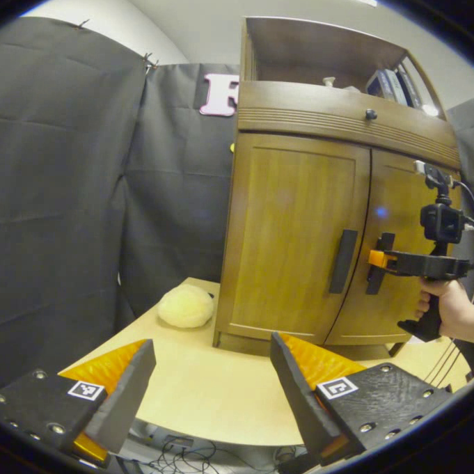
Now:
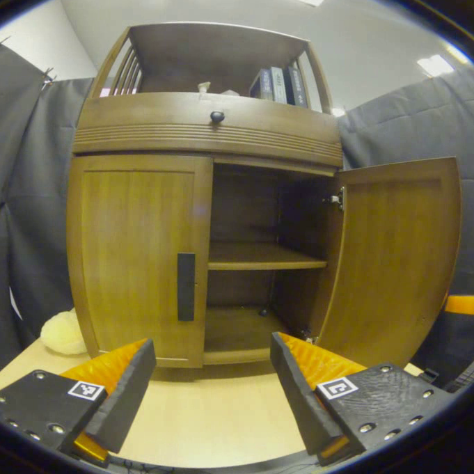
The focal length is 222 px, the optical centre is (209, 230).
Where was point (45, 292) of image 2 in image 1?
[157, 265]
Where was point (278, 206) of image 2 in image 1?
hidden
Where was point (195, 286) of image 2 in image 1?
[345, 263]
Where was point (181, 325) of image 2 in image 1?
[321, 301]
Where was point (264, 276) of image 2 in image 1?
hidden
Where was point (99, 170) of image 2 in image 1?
[269, 149]
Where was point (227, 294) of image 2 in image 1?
hidden
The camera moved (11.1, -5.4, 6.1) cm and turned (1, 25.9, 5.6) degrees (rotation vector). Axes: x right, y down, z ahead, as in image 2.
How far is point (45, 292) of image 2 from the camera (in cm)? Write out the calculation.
In image 1: (157, 265)
Lens distortion: too large to triangulate
Estimated depth: about 73.1 cm
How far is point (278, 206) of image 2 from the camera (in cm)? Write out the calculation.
In image 1: hidden, so can't triangulate
Estimated depth: about 75.4 cm
